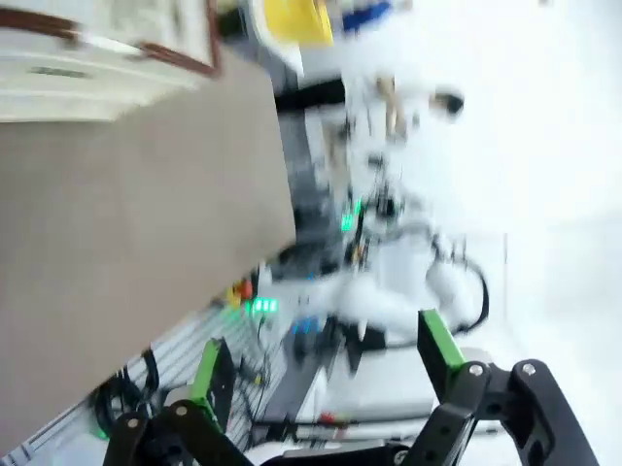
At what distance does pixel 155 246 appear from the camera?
1.801ft

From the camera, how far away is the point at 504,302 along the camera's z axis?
4487 millimetres

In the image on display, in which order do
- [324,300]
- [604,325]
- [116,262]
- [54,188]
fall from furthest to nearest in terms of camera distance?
1. [604,325]
2. [324,300]
3. [116,262]
4. [54,188]

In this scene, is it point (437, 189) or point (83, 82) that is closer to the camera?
point (83, 82)

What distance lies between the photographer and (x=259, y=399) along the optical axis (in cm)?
108.0

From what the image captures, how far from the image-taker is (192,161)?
2.227 feet

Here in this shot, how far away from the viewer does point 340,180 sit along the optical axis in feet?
9.557

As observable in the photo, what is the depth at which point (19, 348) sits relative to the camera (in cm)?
28.1

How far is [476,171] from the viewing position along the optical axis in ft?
13.795

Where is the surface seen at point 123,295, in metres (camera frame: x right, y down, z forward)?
(-0.277, 0.084, 0.466)

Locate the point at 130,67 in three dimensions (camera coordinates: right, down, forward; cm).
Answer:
(-17.8, -16.9, 28.7)

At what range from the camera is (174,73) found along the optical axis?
347 millimetres

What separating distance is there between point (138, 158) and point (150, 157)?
0.031 m

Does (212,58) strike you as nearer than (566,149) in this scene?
Yes

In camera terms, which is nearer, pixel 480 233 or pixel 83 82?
pixel 83 82

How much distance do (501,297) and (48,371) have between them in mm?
5202

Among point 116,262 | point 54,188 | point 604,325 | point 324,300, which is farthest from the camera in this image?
point 604,325

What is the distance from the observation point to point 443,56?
392.5 cm

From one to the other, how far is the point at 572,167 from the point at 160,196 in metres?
5.083

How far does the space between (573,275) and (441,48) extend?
12.072ft

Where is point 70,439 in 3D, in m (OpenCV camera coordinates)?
(-0.380, 0.317, 0.395)

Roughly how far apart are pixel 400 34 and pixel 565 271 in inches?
157.73

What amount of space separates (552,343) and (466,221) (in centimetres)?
201.6
